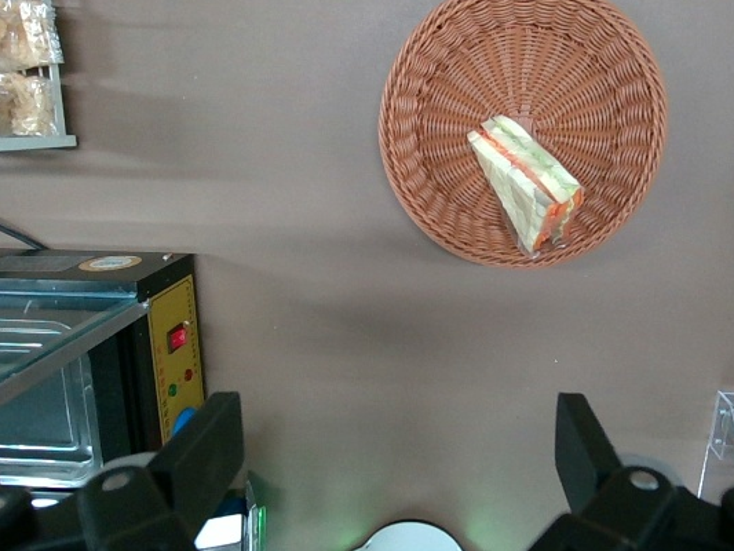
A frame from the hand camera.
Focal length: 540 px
Q1. Held at the same distance in front of a wrist camera, which would block less of the view, the basket at pixel (539,51) or the sandwich?
A1. The sandwich.

Q2. Would the centre of the photo get closer to the basket at pixel (539,51) if the basket at pixel (539,51) were nudged slightly rightward?
A2. No.

Q3. If both were equally far from the lens, would the sandwich block less of the view behind it than the basket at pixel (539,51)?
A3. Yes.

